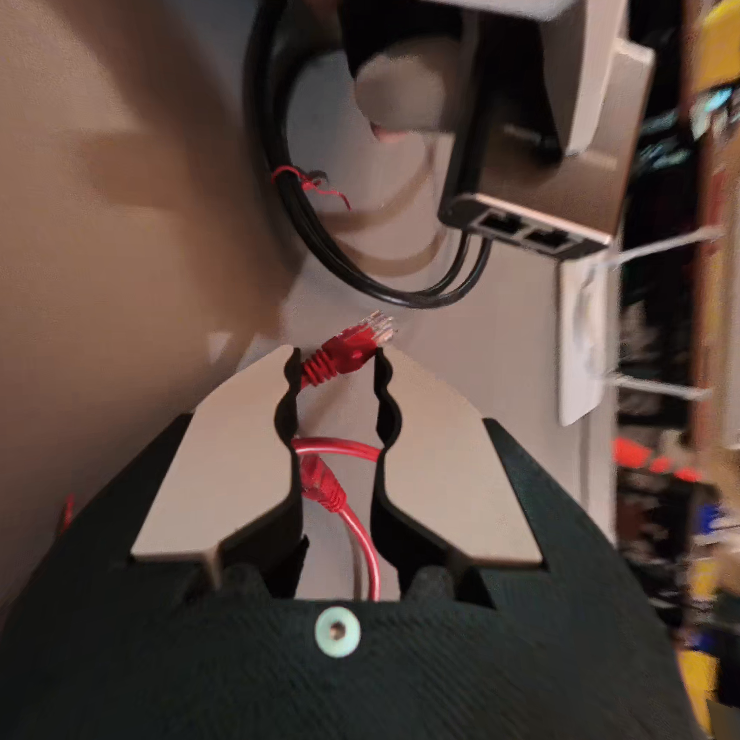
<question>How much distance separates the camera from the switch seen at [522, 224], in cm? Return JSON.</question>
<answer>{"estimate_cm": 11.9}</answer>
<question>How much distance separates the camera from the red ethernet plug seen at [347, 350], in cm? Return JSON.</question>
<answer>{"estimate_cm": 13.6}</answer>
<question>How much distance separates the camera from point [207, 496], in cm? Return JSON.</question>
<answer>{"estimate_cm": 7.1}</answer>
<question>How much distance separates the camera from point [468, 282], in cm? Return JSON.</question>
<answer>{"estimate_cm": 20.1}</answer>
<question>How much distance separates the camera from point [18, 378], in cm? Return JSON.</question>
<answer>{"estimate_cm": 9.3}</answer>
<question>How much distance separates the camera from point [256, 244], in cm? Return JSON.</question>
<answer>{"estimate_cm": 14.5}</answer>
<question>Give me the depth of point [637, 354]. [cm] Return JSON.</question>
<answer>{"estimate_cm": 420.9}</answer>
